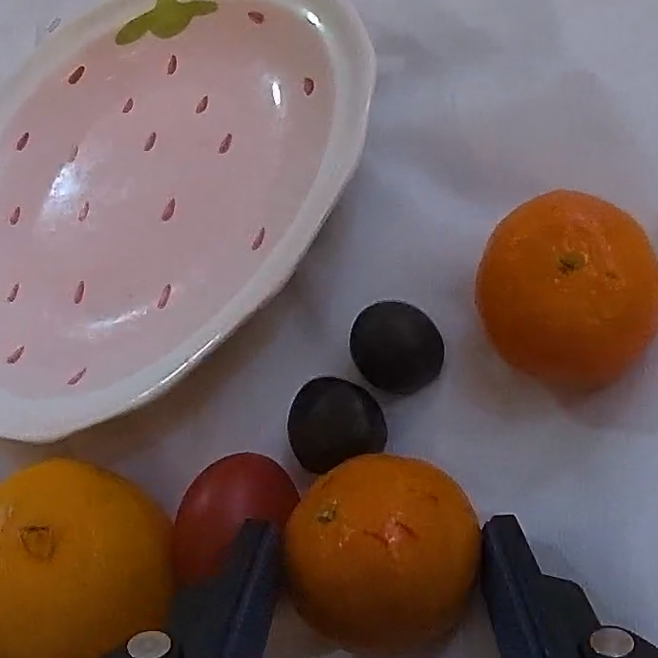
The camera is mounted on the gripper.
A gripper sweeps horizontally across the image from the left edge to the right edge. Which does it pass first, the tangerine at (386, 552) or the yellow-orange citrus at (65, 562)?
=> The yellow-orange citrus.
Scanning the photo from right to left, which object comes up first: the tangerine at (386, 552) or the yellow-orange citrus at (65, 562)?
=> The tangerine.
